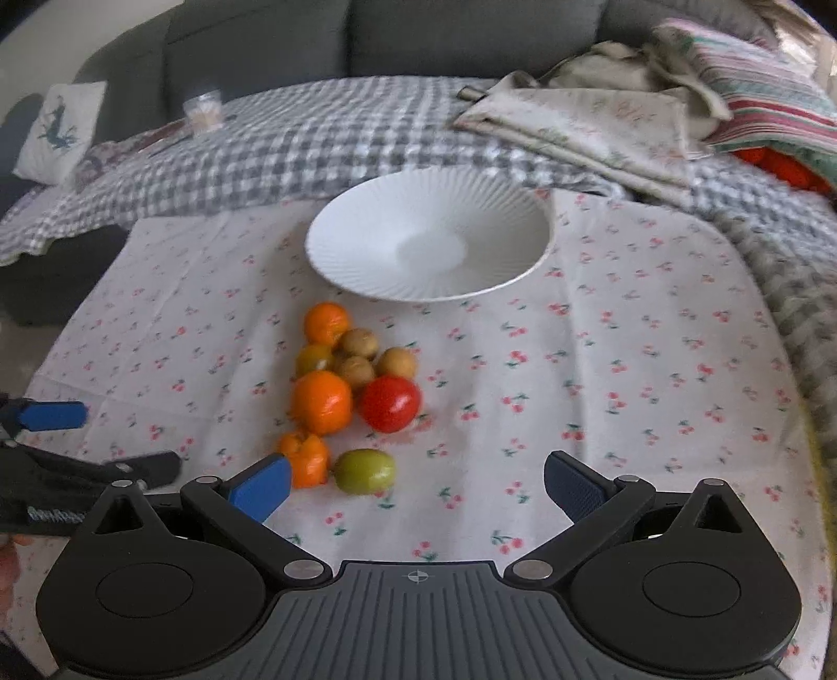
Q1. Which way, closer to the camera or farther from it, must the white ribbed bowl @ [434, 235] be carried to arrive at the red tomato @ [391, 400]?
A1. closer

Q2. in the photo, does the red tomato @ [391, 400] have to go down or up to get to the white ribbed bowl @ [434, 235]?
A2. up

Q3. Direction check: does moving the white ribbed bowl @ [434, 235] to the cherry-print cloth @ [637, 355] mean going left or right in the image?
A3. right

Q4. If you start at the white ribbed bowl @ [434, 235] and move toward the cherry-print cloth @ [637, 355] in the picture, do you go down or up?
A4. down

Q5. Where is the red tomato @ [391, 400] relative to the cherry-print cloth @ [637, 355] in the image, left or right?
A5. left

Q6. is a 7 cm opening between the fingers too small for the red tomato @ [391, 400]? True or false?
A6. false

